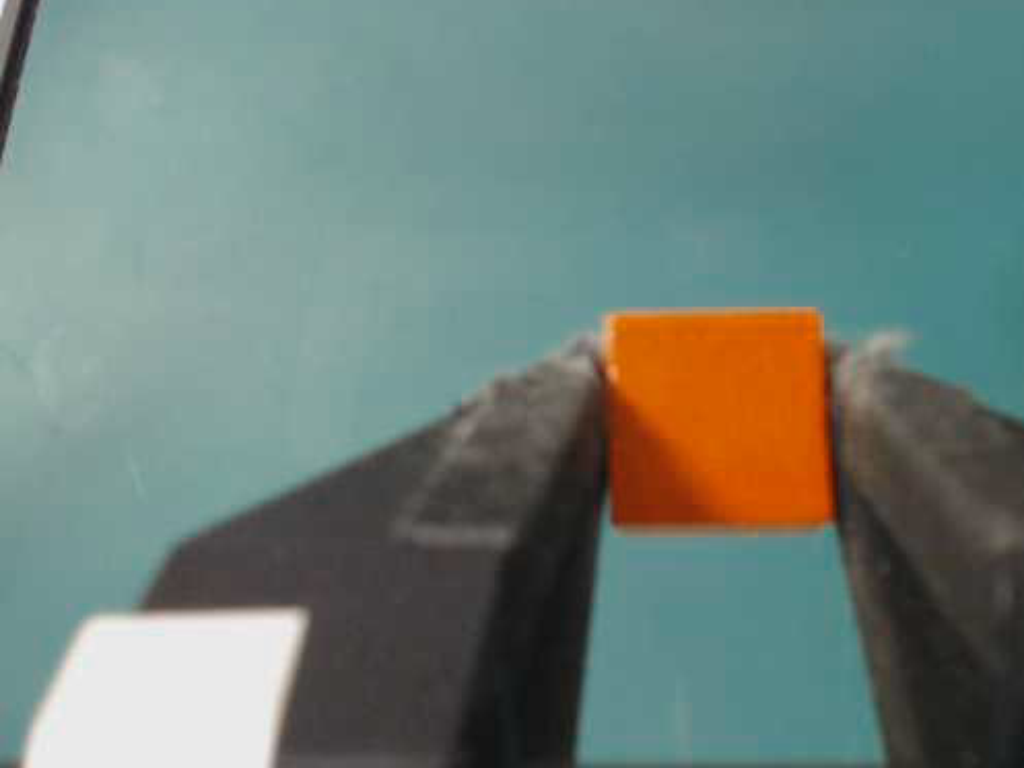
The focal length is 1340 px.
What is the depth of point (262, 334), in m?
0.338
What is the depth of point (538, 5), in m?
0.352
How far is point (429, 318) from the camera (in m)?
0.337
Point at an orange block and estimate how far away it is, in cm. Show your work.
Position in the image: (715, 392)
Opposite edges: (716, 312), (723, 526)
Apparent size = sqrt((723 - 716)^2 + (526 - 312)^2) = 214 px
Real size: about 2.2 cm
Depth = focal length * real size / apparent size = 1340 * 2.2 / 214 = 13.8 cm
